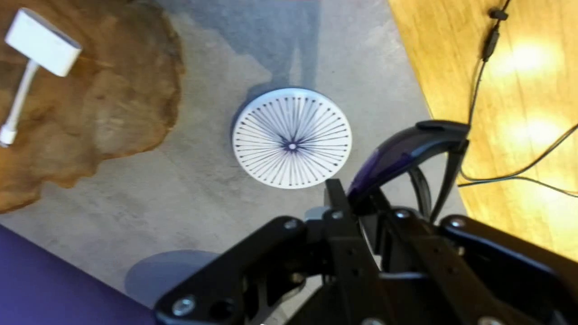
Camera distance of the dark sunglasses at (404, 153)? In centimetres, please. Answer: 13.1
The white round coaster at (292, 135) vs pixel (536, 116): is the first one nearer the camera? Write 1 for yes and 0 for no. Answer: 1
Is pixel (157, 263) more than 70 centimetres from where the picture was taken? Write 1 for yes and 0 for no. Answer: 0
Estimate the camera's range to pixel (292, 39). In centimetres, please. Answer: 24.0
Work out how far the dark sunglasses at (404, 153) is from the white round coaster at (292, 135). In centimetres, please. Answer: 15.8
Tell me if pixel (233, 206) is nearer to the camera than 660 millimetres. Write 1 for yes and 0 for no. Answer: 1
